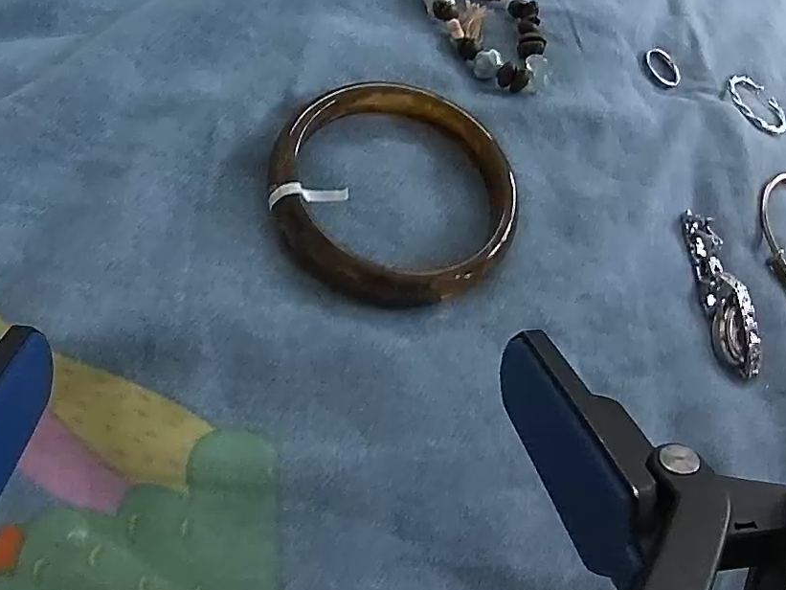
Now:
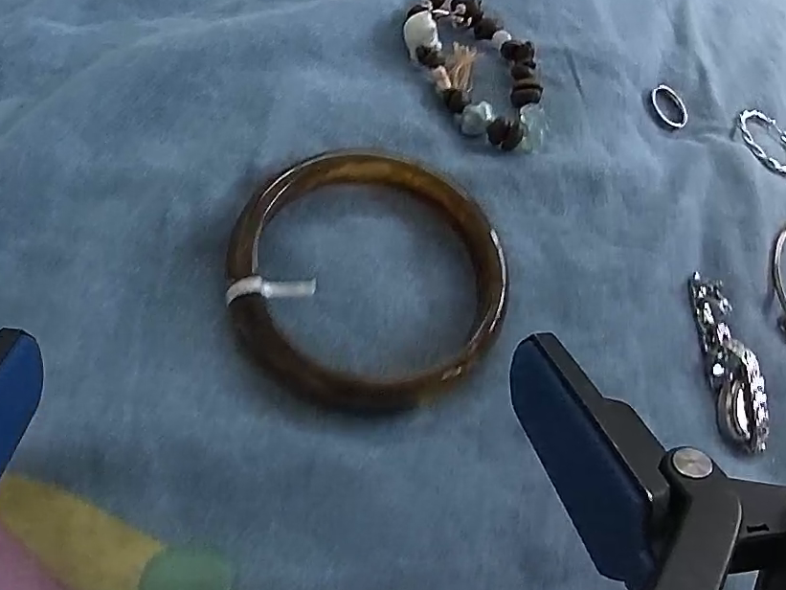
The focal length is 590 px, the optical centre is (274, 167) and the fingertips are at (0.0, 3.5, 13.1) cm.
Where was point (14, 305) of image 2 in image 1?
[73, 208]
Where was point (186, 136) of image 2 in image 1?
[230, 67]
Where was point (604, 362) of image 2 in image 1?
[605, 276]
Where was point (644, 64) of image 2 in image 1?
[639, 28]
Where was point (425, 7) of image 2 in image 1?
out of view
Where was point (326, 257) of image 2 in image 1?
[357, 171]
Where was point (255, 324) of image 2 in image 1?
[296, 223]
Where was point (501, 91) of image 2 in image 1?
[508, 43]
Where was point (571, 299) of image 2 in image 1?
[574, 221]
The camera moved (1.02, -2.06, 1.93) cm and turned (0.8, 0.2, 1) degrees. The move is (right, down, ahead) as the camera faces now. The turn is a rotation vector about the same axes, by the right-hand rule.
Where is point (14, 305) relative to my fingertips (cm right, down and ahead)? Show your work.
In image 1: (73, 208)
Lens distortion: too large to triangulate
Estimated depth ~ 13.8 cm
Right of the camera ~ -6.7 cm
Down from the camera ~ 3.5 cm
From the fingertips = (right, down, depth) - fingertips = (-6.7, 3.5, 13.8) - (0.0, 3.5, 13.1) = (-6.7, 0.0, 0.7) cm
If I closed now, would that point be between the fingertips? no
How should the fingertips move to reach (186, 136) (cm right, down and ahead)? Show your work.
In image 1: (230, 67)
Lens distortion: small
Corrected for the turn = (230, 67) rotated by (-0.8, -0.2, -1) degrees = (226, 76)
Shift in y = 76 - 136 = -60 px
Pixels from centre = 76 - 167 = -91 px
Depth = (focal length * move down - pixels from centre * move ahead) / shift = (590 * (-2.06) - (-91) * 1.93) / (-60) = (-1215.4 - (-175.63)) / (-60) = -1039.77 / (-60) = 17.3 cm
Right of the camera = (x - centre x) * depth / focal length = (186 - 274) * 17.3 / 590 = -2.6 cm
Down from the camera = (y - centre y) * depth / focal length = (136 - 167) * 17.3 / 590 = -0.9 cm
From the fingertips = (right, down, depth) - fingertips = (-2.6, -0.9, 17.3) - (0.0, 3.5, 13.1) = (-2.6, -4.4, 4.2) cm
If I closed now, would that point be between the fingertips? no
